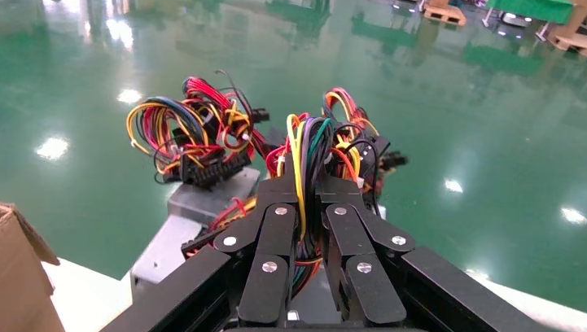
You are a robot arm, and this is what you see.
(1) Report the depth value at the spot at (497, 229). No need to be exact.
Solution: 2.04 meters
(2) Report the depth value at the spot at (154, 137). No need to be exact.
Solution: 0.36 meters
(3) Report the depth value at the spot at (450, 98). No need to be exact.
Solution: 3.30 meters
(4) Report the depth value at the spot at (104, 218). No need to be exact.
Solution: 1.48 meters
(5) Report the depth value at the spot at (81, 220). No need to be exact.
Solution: 1.45 meters
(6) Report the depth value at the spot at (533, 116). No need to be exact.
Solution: 3.29 meters
